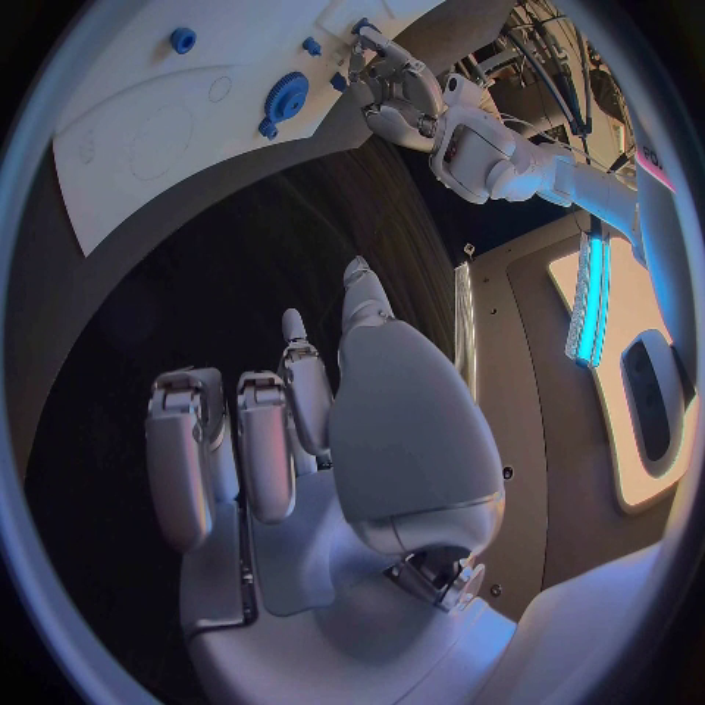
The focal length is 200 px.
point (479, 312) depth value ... 198.6 centimetres
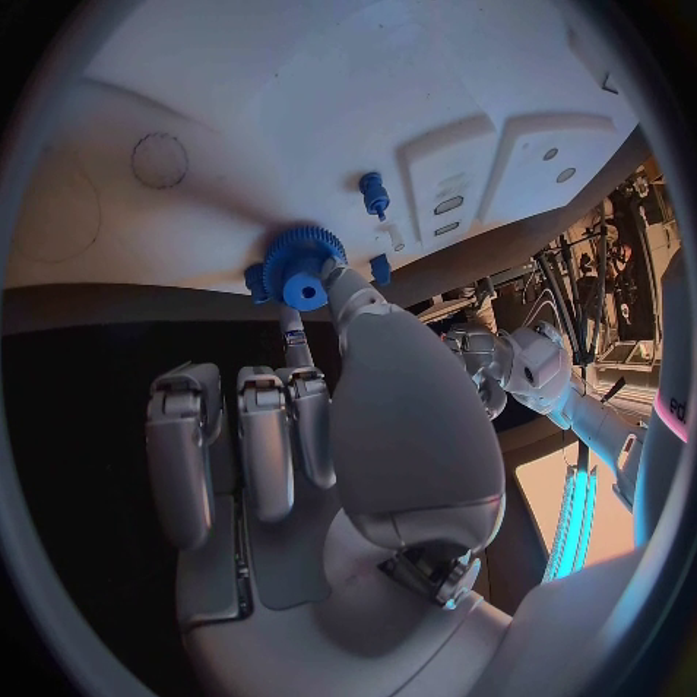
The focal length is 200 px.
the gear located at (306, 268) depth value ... 12.0 centimetres
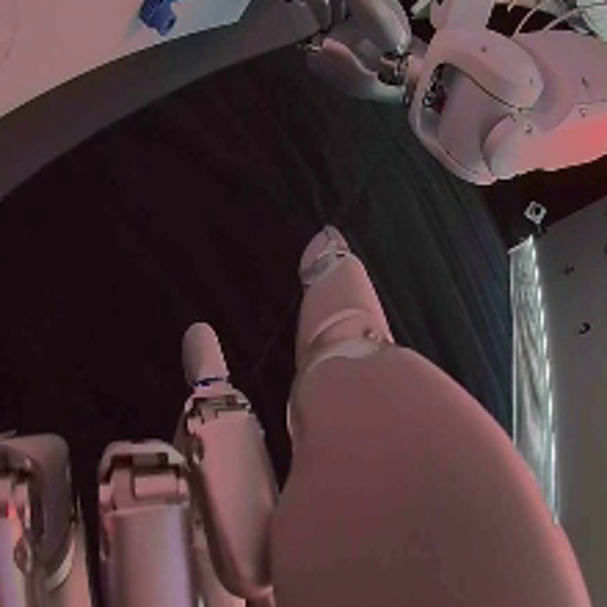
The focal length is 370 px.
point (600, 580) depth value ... 96.8 centimetres
